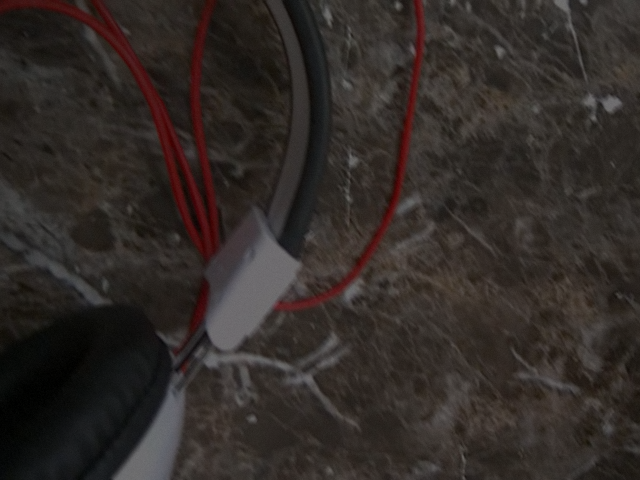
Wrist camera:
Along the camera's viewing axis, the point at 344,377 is 29.0cm out.
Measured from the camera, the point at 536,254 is 28.6cm away.
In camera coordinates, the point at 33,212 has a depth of 22.2cm.
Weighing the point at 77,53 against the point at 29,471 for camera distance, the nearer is the point at 29,471.
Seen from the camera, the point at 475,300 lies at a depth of 28.9cm.
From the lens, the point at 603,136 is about 26.6cm away.
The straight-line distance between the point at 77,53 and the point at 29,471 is 12.5cm.
